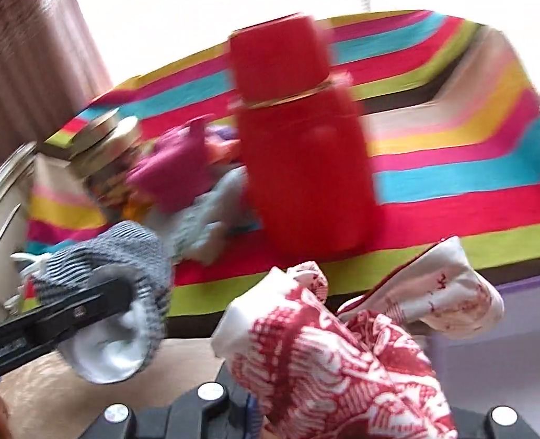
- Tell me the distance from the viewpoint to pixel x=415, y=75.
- The depth is 50.7 cm.
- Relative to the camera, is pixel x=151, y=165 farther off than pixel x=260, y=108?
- Yep.
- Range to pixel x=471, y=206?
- Approximately 31.1 cm.
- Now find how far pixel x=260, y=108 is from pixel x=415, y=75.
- Straight line: 42.2 cm.
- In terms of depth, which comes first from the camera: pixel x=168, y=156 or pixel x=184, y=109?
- Pixel x=168, y=156 sits closer.
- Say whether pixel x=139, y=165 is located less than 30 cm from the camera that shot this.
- Nope.
